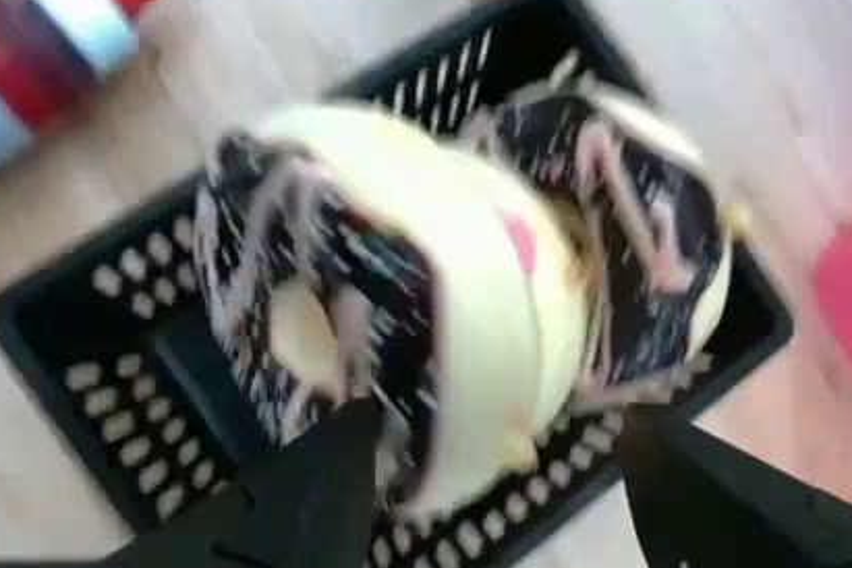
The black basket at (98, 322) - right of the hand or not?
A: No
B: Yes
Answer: A
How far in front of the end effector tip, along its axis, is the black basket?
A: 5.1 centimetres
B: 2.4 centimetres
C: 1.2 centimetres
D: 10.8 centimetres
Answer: A
